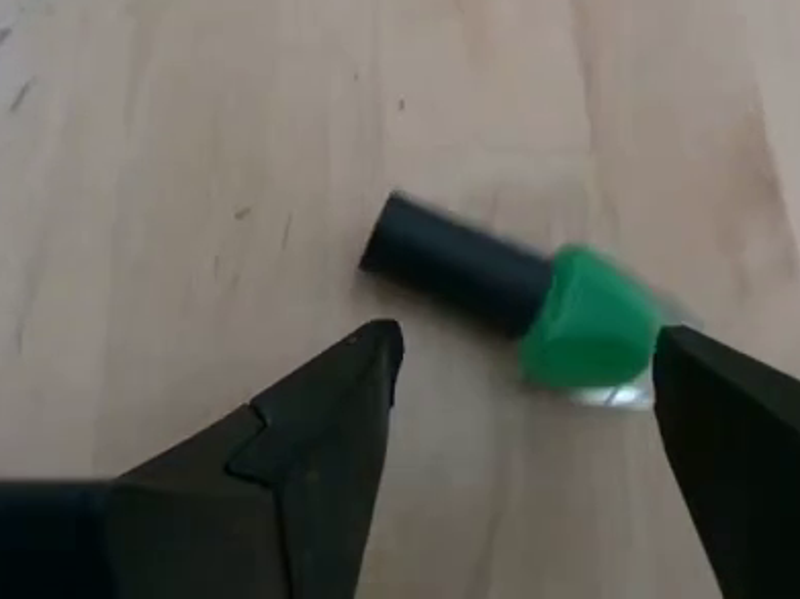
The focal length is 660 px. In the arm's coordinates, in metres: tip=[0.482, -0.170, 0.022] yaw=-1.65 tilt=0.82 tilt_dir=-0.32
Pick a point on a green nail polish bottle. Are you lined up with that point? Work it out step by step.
Green nail polish bottle: at (586, 321)
Spot straight below the gripper: (490, 369)
Gap right in the picture: about 0.014 m
Gap up in the picture: about 0.006 m
Picture right, in the arm's axes = (cos(yaw), sin(yaw)) = (cos(-1.65), sin(-1.65)) = (-0.079, -0.997)
Picture up, in the arm's axes = (-sin(yaw), cos(yaw)) = (0.997, -0.079)
Move = gap right * picture right + gap up * picture up = 0.014 * (-0.079, -0.997) + 0.006 * (0.997, -0.079) = (0.005, -0.014) m
Target = tip + move = (0.482, -0.170) + (0.005, -0.014) = (0.487, -0.184) m
Distance to move = sqrt(0.005^2 + (-0.014)^2) = 0.015 m
Lined up (within 0.02 m)? 0.015 < 0.02, so yes
